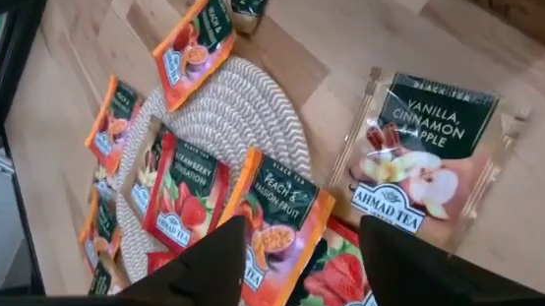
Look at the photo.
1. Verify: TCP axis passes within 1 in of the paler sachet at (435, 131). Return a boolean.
false
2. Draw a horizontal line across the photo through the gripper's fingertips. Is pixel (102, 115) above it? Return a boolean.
true
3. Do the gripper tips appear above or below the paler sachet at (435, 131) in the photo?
below
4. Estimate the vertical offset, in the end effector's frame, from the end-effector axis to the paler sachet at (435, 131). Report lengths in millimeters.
25 mm up
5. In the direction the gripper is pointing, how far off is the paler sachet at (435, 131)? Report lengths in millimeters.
roughly 37 mm
